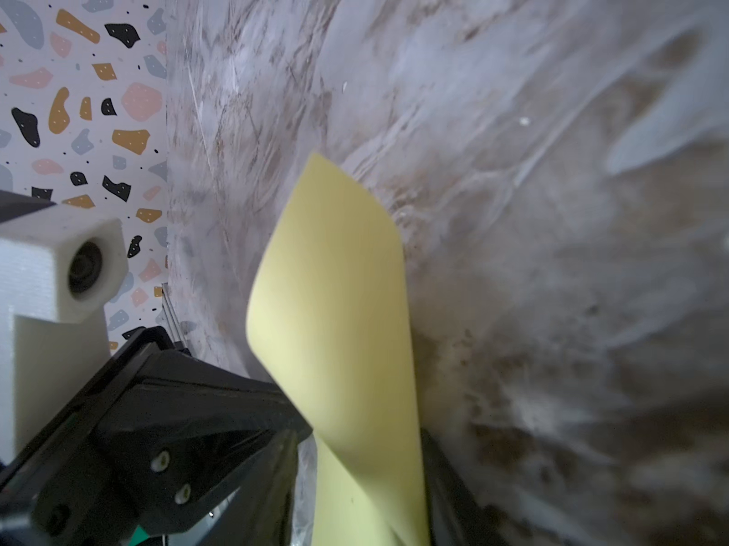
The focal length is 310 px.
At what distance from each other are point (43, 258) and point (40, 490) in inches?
2.68

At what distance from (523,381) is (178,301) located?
0.505 metres

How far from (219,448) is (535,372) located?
0.149 meters

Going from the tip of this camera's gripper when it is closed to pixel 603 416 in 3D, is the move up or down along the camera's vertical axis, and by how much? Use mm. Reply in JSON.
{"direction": "up", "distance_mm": 24}

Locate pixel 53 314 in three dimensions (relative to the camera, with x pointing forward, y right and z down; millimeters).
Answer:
(93, -99, 12)

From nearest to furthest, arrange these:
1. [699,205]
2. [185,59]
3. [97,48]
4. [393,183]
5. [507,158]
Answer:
[699,205], [507,158], [393,183], [185,59], [97,48]

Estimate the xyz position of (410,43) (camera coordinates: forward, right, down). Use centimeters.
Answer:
(9.4, 1.4, -6.6)

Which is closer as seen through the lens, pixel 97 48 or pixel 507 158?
pixel 507 158

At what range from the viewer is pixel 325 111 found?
132 mm

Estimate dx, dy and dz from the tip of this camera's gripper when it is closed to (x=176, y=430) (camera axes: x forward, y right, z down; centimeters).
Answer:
(2.3, -7.2, 0.8)

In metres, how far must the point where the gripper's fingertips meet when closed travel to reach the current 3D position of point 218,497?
0.088

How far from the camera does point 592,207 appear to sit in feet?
0.203

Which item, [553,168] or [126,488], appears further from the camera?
[126,488]

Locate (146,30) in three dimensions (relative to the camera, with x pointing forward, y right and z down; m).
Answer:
(0.492, -0.365, -0.378)

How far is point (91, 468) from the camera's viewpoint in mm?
108

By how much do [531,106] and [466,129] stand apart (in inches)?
0.63

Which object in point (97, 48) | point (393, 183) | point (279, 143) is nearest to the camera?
point (393, 183)

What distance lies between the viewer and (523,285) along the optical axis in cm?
7.2

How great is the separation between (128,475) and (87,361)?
5.0 cm

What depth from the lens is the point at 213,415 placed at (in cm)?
12.3

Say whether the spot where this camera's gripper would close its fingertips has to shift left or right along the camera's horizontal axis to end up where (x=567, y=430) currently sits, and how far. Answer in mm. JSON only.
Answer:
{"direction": "right", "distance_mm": 46}

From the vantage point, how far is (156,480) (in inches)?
4.84

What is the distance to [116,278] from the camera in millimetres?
117

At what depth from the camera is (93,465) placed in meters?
0.109

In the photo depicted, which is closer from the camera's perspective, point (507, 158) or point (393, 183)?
point (507, 158)

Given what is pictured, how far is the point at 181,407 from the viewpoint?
12.2 cm

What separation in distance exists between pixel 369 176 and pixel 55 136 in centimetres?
62.7
